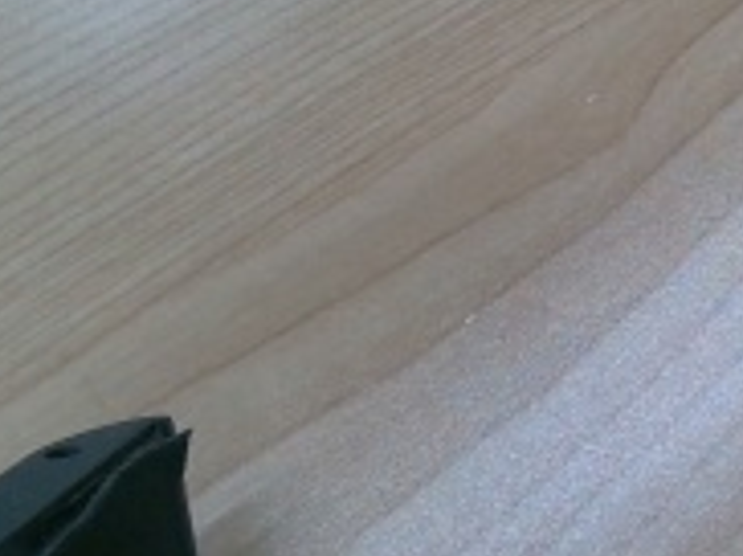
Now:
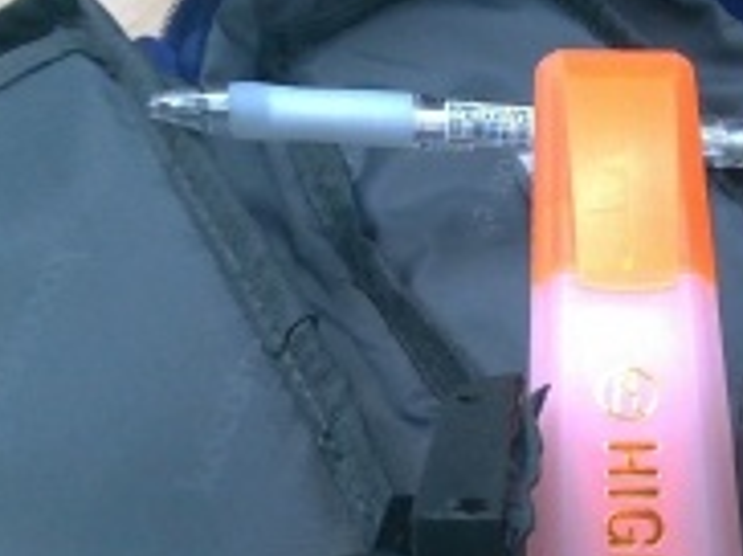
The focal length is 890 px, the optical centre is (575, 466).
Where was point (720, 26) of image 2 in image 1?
out of view
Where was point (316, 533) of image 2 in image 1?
out of view
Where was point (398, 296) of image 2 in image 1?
out of view
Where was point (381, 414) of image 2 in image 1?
out of view
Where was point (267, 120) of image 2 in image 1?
out of view
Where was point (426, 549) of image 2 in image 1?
on the gripper
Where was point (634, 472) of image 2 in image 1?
out of view
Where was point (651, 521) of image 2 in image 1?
out of view
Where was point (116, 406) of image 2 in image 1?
out of view
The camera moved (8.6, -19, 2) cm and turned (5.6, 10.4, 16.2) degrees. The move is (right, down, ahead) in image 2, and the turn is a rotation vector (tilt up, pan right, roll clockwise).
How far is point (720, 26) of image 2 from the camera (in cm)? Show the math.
Same point in image 1: out of view, so can't triangulate
Estimated depth: about 24.0 cm
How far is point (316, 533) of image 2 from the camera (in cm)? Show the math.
Same point in image 1: out of view, so can't triangulate
Estimated depth: about 15.5 cm
